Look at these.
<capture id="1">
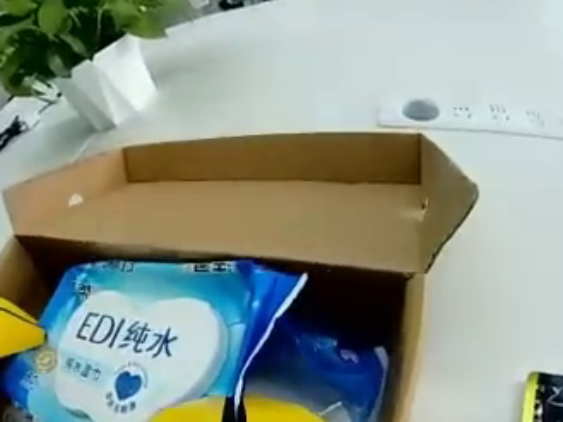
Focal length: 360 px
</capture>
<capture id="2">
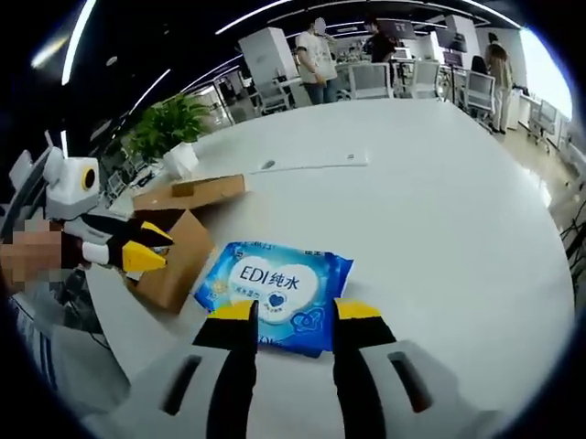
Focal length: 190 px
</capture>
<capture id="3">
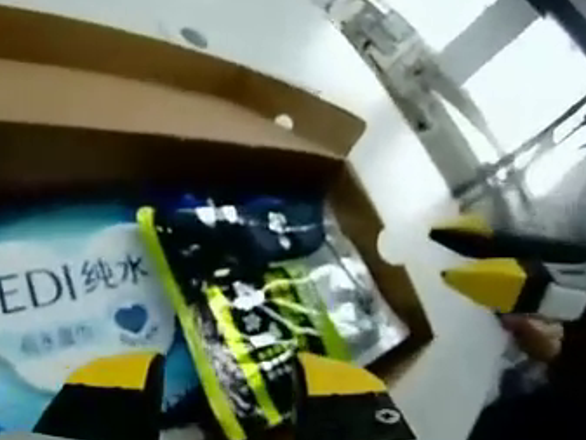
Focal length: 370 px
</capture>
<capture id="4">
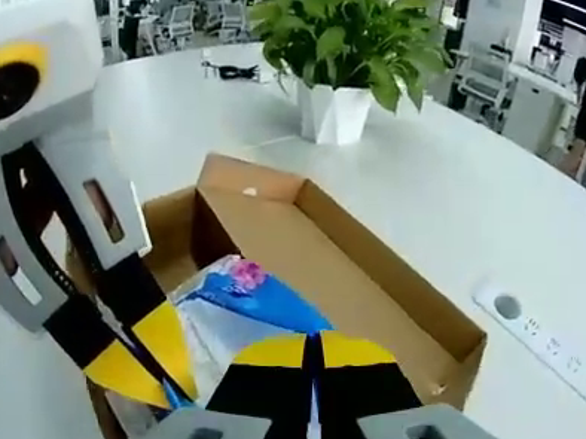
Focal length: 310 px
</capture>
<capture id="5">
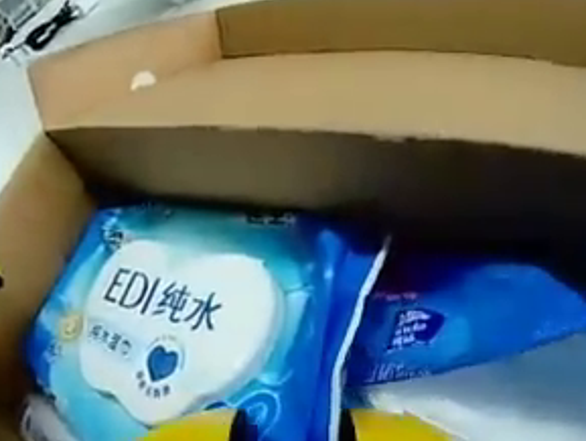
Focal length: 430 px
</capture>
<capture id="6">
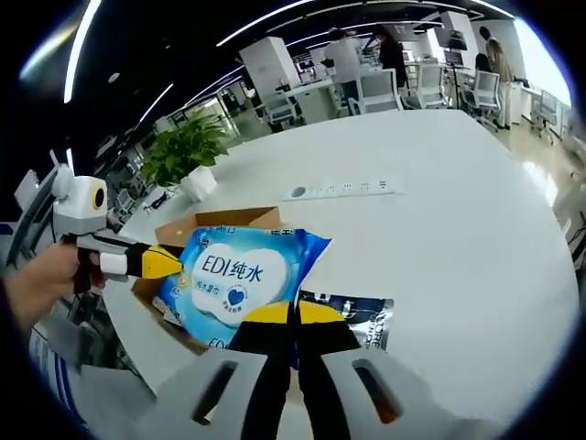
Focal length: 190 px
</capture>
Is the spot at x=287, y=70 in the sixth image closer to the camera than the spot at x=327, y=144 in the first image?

Nope

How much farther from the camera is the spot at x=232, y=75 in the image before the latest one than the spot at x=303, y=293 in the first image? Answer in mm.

60 mm

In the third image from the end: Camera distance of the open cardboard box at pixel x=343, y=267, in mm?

337 mm

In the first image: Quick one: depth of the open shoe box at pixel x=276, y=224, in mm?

199 mm

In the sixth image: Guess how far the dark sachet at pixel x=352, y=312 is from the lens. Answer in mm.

234 mm

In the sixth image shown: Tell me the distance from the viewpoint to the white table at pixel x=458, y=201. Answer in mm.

281 mm

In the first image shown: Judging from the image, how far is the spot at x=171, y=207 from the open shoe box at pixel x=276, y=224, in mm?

97 mm

